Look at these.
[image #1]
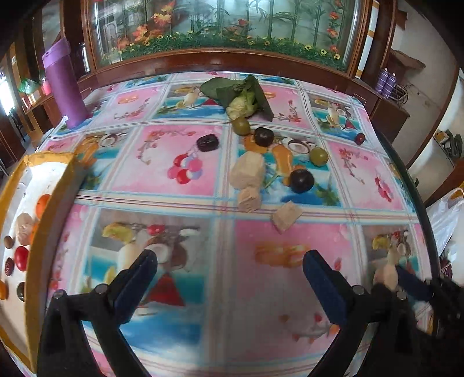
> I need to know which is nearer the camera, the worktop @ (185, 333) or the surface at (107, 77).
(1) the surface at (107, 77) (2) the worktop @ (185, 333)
2
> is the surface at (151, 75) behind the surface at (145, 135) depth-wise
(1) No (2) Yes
2
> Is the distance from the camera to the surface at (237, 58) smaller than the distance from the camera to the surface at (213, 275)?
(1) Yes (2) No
2
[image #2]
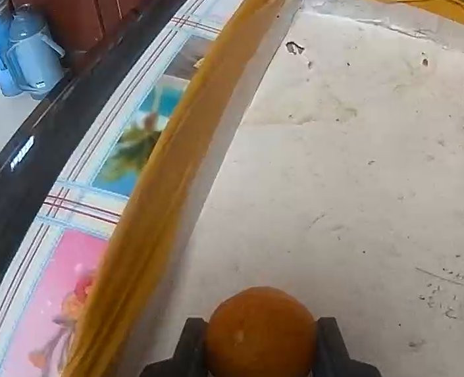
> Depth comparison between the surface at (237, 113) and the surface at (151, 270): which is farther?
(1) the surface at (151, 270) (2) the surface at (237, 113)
2
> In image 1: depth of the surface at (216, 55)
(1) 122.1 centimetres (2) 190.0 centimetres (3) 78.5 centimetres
3
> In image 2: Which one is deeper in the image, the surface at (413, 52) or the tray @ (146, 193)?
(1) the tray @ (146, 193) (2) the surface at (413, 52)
2
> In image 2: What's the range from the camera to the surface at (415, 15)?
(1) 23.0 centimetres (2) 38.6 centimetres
1
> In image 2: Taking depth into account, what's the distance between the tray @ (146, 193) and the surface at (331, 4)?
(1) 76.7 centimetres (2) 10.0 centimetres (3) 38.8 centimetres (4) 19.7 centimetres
4
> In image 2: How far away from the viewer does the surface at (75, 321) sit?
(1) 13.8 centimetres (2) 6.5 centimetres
1
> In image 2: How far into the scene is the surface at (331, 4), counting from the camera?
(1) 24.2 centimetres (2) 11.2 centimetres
1
